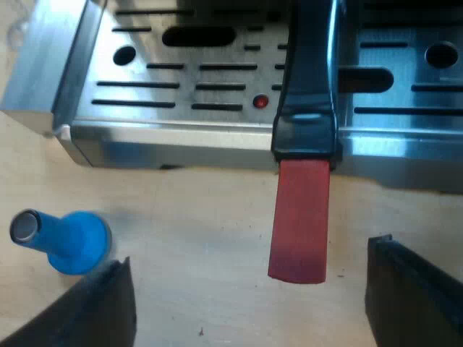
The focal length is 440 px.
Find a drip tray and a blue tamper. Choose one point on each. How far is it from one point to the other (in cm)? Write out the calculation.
Drip tray: at (181, 87), depth ≈ 31.5 cm
Blue tamper: at (65, 238), depth ≈ 31.6 cm
Difference in the image plane ≈ 13.6 cm
Depth difference = 31.6 - 31.5 = 0.1 cm
Total distance = sqrt(difference in the image plane^2 + depth difference^2) = sqrt(13.6^2 + 0.1^2) = 13.6 cm
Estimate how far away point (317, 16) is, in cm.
18.6
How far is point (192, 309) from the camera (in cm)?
32.0
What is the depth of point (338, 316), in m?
0.295
